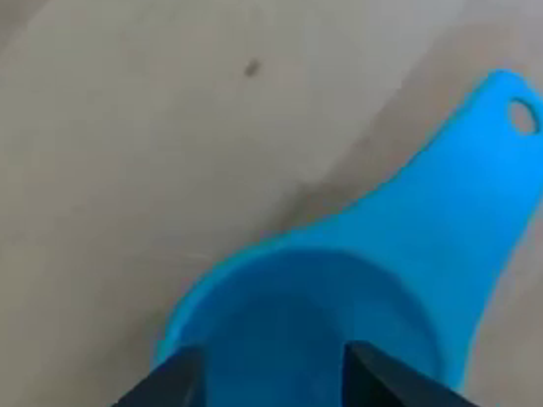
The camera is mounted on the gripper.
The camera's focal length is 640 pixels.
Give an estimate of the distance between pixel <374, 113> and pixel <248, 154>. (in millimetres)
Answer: 39 millimetres
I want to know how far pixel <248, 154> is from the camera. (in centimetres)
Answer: 18.1 centimetres
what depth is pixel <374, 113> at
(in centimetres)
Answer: 19.0 centimetres
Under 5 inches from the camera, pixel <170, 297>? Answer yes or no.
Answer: No
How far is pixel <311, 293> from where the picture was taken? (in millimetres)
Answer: 153 millimetres
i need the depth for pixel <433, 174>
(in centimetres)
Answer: 15.8 centimetres
